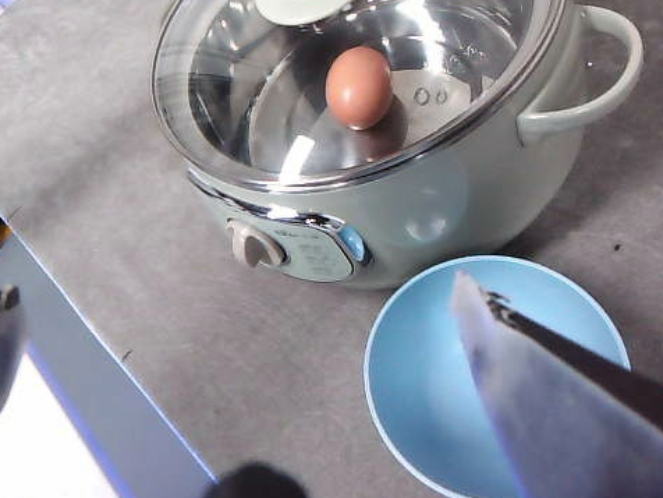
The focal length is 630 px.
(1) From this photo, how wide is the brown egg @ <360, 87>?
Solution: 4.0 centimeters
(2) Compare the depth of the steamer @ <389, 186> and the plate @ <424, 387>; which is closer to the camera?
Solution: the steamer
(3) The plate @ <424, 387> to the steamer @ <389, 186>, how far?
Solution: 12.4 centimeters
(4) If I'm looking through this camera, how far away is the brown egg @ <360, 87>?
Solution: 38.1 centimeters
